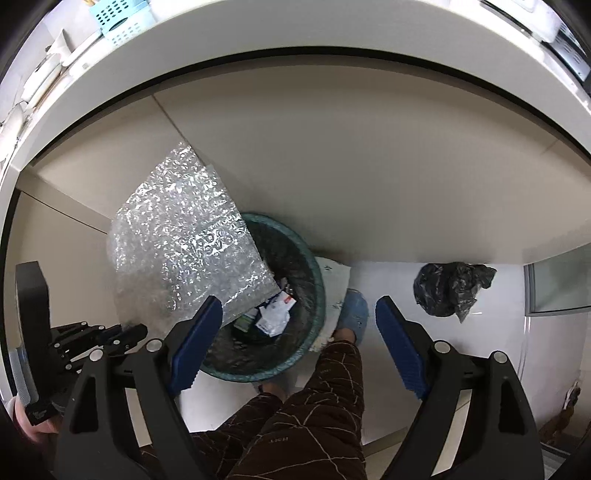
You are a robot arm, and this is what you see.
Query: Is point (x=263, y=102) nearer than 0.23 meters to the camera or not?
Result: Yes
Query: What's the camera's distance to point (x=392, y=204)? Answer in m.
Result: 0.315 meters
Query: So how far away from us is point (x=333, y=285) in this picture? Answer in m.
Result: 0.578 meters
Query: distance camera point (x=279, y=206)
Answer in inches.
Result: 14.0 inches
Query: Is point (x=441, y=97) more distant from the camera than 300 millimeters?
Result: No
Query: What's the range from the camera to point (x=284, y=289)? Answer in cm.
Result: 53.8 centimeters
